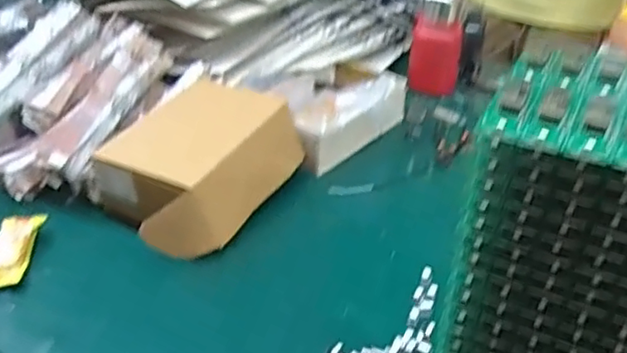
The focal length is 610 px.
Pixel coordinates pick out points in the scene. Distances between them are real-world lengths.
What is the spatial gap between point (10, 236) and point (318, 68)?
55.1cm

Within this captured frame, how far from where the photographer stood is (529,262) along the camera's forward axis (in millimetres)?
345

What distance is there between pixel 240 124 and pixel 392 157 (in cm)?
23.4

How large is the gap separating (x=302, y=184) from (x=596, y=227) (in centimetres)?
54.4

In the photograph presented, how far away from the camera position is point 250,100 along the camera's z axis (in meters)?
0.895

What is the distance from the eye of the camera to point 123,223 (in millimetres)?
800

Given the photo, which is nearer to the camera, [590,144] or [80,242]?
[590,144]

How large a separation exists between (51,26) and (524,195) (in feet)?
2.623

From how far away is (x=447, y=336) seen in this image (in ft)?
1.280

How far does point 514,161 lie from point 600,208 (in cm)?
4.8

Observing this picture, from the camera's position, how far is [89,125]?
79.2 cm

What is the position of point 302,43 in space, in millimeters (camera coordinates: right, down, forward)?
(-21, -243, 1113)

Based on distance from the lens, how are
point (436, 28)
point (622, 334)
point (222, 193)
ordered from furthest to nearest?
point (436, 28) > point (222, 193) > point (622, 334)

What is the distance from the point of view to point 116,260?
0.707 m

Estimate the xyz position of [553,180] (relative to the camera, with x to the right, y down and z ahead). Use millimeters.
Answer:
(124, 2, 314)

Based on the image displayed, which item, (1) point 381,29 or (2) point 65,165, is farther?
(1) point 381,29

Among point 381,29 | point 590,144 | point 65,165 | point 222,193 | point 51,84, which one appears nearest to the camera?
point 590,144

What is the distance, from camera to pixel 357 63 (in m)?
1.096

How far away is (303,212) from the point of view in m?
0.798

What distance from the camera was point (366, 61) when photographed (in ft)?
3.625

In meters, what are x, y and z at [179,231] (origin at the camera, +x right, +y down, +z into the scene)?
(-0.145, 0.059, 0.659)

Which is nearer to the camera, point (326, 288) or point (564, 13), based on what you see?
point (326, 288)

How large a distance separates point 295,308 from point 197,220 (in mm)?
146
